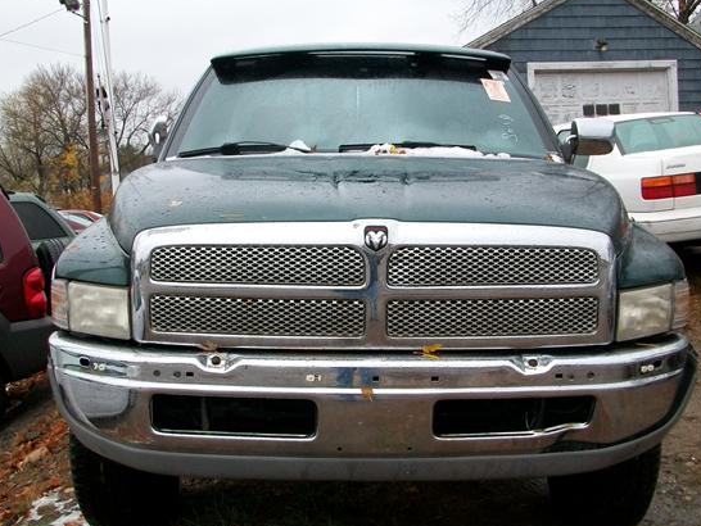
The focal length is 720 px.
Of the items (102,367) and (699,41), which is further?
(699,41)

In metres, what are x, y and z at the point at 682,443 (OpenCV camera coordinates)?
(1.71, 0.93, 3.76)

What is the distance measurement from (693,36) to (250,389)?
1610cm

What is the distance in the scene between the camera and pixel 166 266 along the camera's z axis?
84.8 inches

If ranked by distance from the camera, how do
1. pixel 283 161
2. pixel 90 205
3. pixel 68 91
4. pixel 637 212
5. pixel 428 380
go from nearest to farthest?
pixel 428 380, pixel 283 161, pixel 637 212, pixel 90 205, pixel 68 91

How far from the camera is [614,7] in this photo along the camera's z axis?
50.2 ft

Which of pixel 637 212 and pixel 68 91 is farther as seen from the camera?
pixel 68 91

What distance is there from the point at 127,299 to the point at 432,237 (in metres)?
0.94

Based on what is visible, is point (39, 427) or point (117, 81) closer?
point (39, 427)

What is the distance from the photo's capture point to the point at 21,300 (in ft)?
16.6

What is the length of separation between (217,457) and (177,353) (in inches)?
12.9

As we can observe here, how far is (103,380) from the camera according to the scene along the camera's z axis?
2.16 m

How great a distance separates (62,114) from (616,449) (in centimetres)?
4770

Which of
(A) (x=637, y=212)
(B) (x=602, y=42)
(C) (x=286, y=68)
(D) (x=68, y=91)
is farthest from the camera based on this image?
(D) (x=68, y=91)

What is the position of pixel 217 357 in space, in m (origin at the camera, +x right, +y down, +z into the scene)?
(-0.39, 0.28, 2.12)

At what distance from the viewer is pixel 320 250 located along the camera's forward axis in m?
2.13

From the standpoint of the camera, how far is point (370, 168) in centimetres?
265

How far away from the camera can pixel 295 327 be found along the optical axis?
7.04 feet

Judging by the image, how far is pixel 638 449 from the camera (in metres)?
2.25

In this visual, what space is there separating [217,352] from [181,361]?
0.35ft

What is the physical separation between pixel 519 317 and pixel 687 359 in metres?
0.64

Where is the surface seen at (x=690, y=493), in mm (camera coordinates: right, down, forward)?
(1510, 1025, 3238)

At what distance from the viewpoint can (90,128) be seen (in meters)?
25.1
